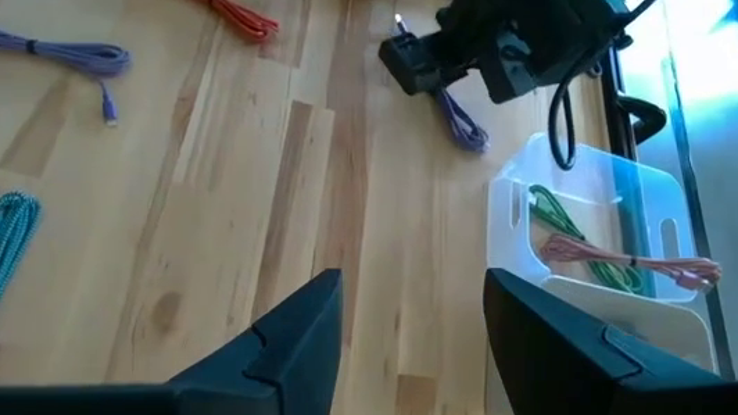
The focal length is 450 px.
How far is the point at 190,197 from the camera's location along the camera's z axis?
39.3 centimetres

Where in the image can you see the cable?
(461,122)

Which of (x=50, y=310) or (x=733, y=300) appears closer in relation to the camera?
(x=50, y=310)

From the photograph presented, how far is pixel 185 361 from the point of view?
0.35 meters

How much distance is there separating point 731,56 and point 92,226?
3131 mm

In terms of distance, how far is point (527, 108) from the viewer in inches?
21.94

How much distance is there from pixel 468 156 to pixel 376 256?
0.544 ft

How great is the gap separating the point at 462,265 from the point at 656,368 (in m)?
0.40

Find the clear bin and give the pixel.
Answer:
(590, 236)

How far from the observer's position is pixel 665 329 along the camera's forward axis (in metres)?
0.44

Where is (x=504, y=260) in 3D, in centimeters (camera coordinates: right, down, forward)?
(13.1, 5.1, 43.3)

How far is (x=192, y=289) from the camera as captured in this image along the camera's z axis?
0.37 metres

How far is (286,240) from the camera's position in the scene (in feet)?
1.33

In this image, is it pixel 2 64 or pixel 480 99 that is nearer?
pixel 2 64

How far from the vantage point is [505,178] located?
0.47 m

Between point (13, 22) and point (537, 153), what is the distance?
54.3 centimetres

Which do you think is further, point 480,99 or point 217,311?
point 480,99

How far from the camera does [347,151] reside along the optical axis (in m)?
0.46

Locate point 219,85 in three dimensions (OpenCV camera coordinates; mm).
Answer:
(-145, -119, 439)
